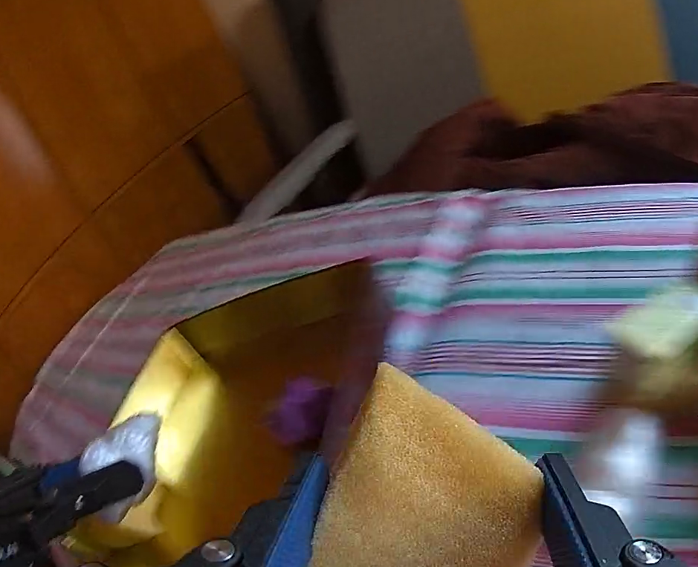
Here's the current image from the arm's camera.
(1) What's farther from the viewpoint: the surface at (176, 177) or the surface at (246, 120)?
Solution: the surface at (246, 120)
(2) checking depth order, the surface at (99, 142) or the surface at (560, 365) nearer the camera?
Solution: the surface at (560, 365)
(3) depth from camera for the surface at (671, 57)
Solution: 0.64 meters
